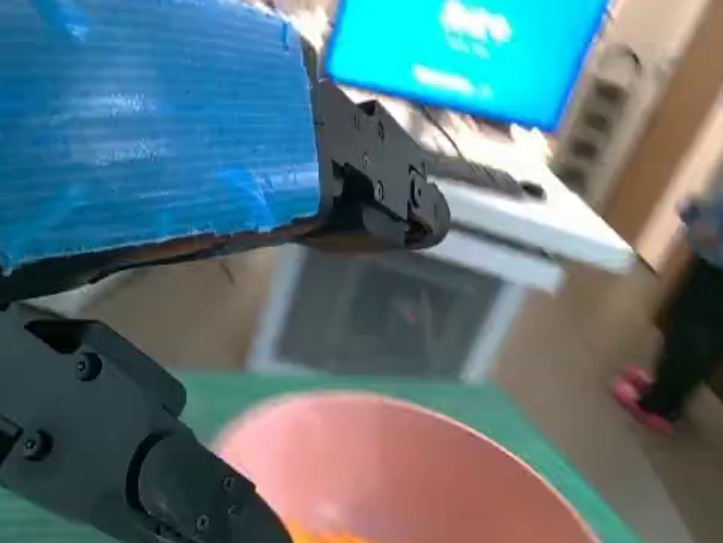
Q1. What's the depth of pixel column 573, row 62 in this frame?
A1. 4.4 ft.

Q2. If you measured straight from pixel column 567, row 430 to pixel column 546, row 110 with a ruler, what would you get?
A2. 4.0 ft.

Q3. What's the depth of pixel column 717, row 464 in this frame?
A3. 7.4 ft.

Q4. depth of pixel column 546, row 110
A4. 4.5 ft.

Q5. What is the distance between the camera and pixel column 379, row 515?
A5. 1.1 ft.

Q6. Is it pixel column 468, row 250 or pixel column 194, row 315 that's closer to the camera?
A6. Pixel column 468, row 250.

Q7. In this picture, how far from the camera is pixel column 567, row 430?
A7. 6.9 ft.

